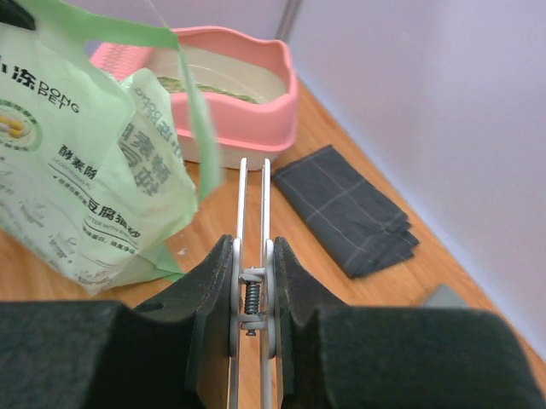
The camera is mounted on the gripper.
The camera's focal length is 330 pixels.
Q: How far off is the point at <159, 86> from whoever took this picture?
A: around 24.6 centimeters
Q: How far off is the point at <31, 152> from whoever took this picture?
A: around 27.3 centimeters
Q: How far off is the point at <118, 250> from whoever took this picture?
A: around 28.9 centimeters
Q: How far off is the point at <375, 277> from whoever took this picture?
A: around 55.3 centimeters
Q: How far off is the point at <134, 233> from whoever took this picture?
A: around 28.1 centimeters
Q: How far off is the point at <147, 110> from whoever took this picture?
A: around 24.2 centimeters
